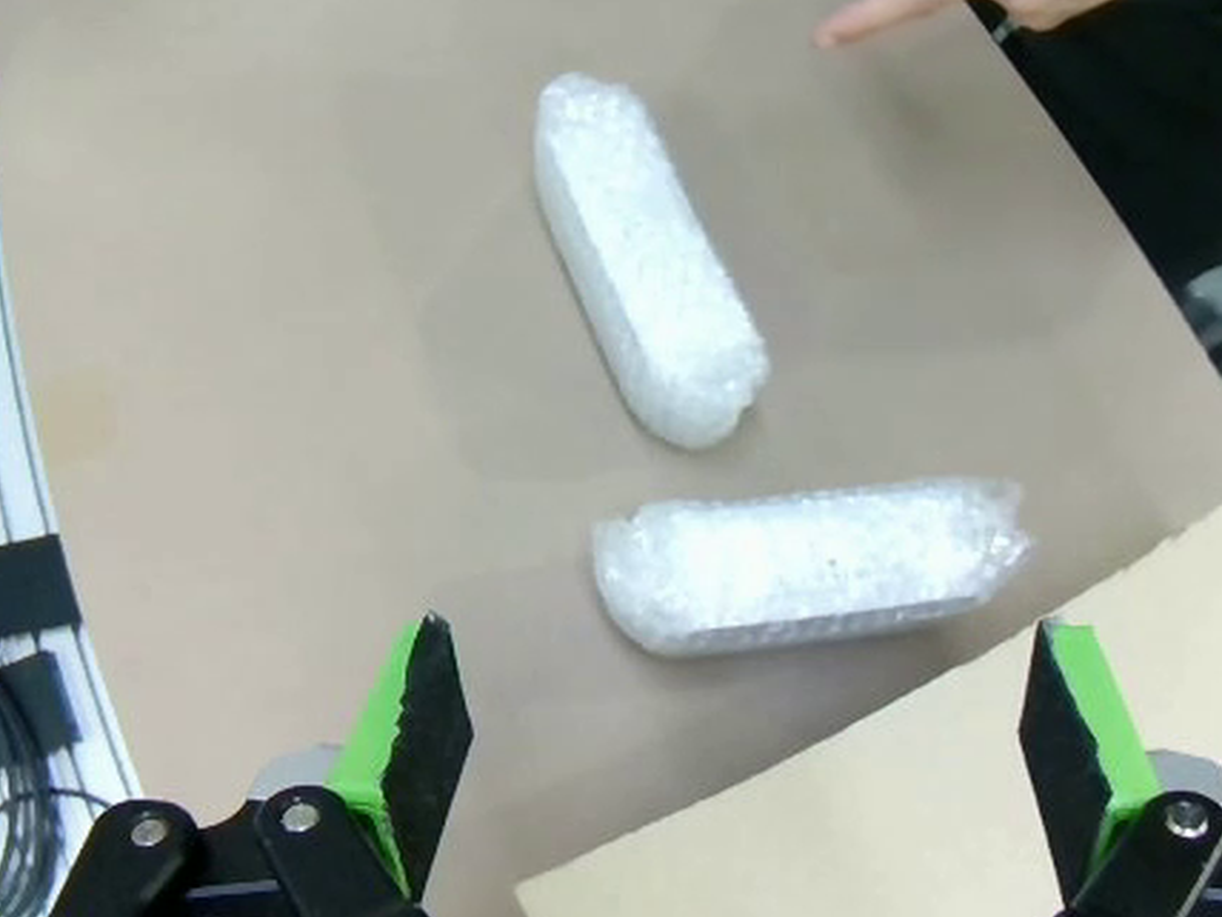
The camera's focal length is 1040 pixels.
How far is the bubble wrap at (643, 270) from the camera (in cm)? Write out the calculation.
Real span ≈ 17.8 cm
Endpoints: (552, 87), (725, 435)
Span in pixels = √((725 − 552)² + (435 − 87)²) = 389 px
Depth = focal length × real span ÷ span in pixels = 1040 × 17.8 ÷ 389 = 47.6 cm
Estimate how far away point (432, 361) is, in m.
0.492
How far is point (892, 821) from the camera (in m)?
0.318
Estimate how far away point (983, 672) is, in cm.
33.9
